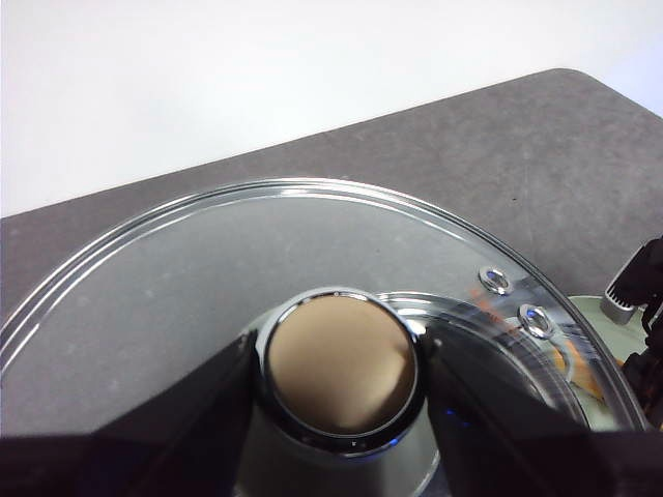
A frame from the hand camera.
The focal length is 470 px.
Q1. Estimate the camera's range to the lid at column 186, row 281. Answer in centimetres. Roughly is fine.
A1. 18 centimetres

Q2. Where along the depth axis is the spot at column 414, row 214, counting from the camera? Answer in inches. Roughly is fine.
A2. 8 inches

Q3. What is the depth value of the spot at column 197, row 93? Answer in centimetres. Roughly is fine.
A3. 70 centimetres

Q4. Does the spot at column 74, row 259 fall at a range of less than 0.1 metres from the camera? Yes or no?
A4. No

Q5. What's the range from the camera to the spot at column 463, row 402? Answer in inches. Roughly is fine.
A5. 4 inches

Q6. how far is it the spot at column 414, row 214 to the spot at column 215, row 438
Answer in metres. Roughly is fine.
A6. 0.13 metres

